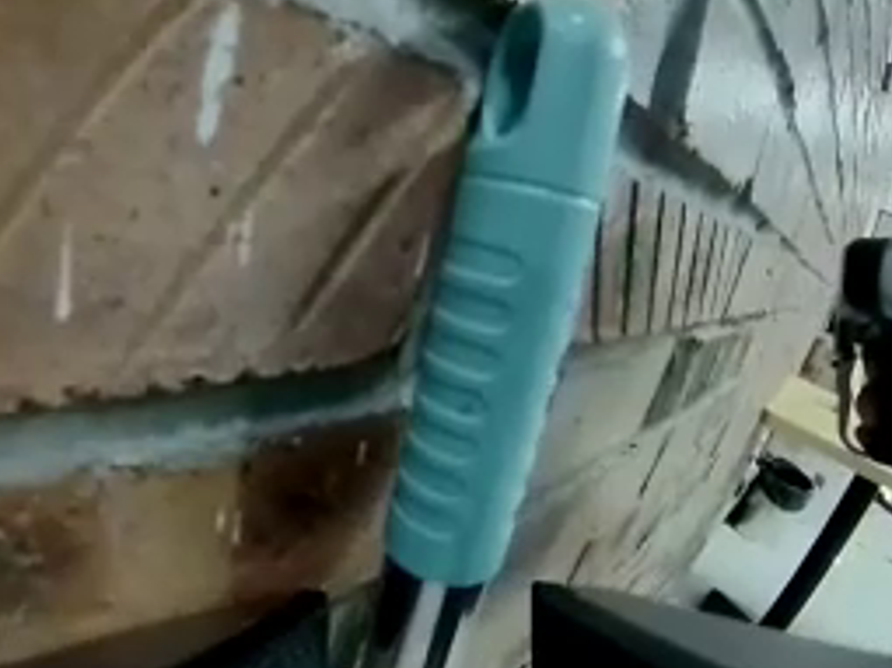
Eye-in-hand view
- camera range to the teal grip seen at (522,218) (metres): 0.076
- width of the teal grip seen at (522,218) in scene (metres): 0.021
